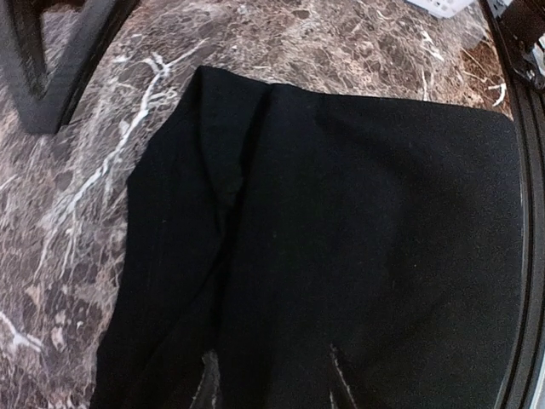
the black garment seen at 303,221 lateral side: Right
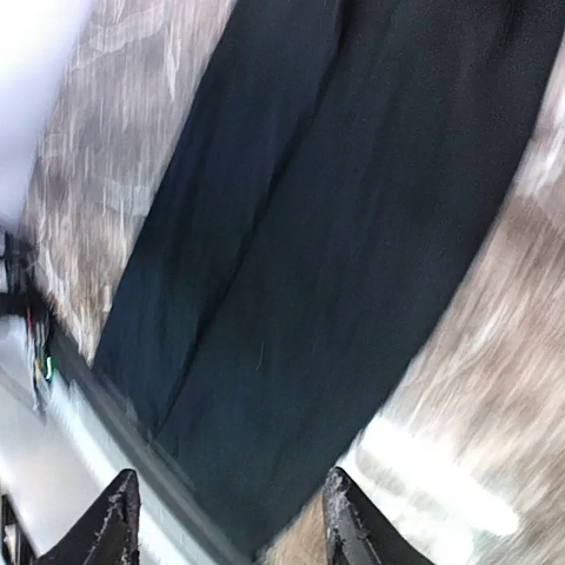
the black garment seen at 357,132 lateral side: Right
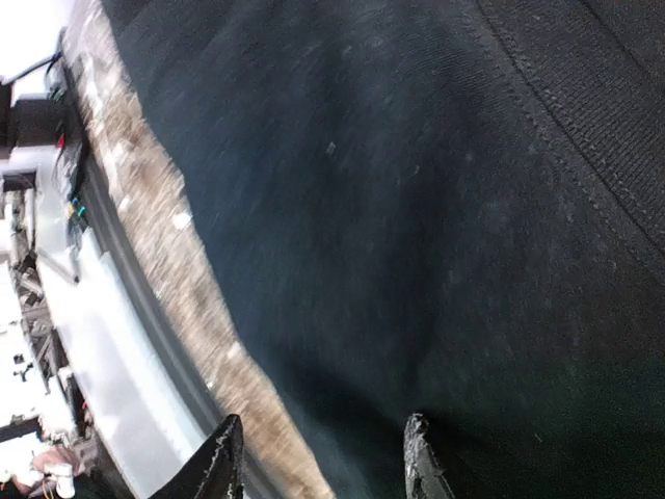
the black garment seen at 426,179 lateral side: Right
